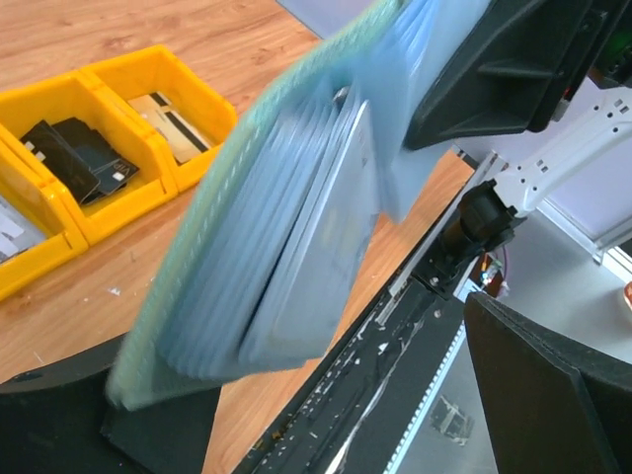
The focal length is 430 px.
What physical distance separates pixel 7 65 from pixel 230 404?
530 mm

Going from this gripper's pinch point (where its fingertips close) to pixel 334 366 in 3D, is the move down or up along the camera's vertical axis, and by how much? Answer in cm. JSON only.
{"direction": "down", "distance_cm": 13.9}

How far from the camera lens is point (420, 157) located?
0.149 meters

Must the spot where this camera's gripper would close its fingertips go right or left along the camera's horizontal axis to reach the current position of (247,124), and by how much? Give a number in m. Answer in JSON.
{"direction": "left", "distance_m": 0.024}

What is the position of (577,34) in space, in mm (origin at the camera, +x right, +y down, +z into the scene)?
(100, -78, 155)

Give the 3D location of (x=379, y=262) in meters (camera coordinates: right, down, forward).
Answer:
(0.095, 0.037, 0.627)

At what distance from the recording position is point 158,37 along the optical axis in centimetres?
71.8

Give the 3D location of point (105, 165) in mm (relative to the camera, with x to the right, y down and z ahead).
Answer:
(-253, -86, 533)

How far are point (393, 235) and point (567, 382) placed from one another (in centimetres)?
59.5

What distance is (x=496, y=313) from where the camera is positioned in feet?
0.369

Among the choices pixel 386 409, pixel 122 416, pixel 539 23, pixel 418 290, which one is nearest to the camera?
pixel 122 416

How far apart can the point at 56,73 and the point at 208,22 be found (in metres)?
0.285

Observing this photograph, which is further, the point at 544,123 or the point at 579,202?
the point at 579,202

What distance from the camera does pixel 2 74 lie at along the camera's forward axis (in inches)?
22.94

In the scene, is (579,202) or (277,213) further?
(579,202)

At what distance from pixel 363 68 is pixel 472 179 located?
30.08 inches

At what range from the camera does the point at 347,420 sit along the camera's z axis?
0.491 meters

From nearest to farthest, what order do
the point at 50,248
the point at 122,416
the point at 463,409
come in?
the point at 122,416, the point at 50,248, the point at 463,409

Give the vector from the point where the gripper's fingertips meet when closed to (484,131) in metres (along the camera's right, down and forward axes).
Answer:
(0.054, -0.061, 0.012)

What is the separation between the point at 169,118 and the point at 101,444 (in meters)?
0.605

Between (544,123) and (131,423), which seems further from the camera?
(544,123)

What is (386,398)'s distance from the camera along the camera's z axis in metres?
0.519

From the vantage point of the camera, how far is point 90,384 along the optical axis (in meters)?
0.072

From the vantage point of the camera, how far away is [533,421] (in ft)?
0.286

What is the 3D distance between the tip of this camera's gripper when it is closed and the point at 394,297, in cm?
47.1

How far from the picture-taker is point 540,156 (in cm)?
52.2

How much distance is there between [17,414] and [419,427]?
529 mm
